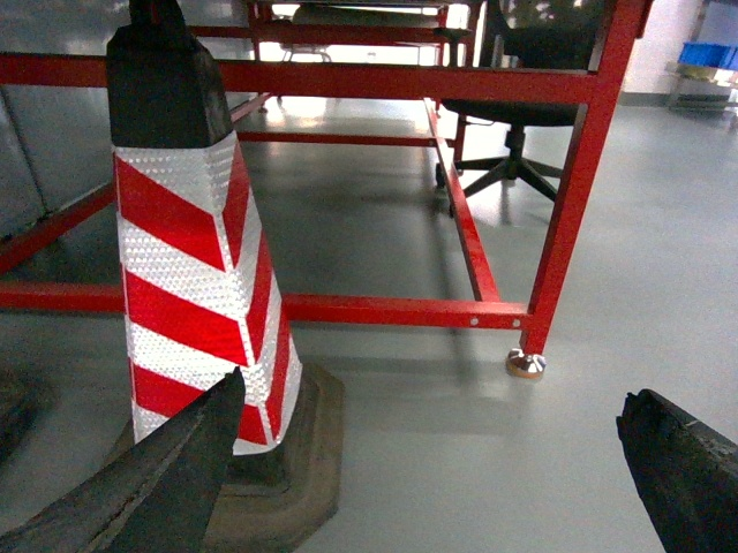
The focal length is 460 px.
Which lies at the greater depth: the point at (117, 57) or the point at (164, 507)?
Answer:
Of the point at (117, 57) and the point at (164, 507), the camera is farther from the point at (117, 57).
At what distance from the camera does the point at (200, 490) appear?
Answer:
The estimated depth of the point at (200, 490) from the camera is 8.3 cm.
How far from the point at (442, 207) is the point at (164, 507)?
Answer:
The distance separating the point at (164, 507) and the point at (442, 207) is roughly 166.4 cm.
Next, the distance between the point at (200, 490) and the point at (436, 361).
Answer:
The real-world distance between the point at (200, 490) and the point at (436, 361) is approximately 90.3 cm.
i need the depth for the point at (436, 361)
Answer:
Judging by eye, the point at (436, 361) is 96.4 cm from the camera.
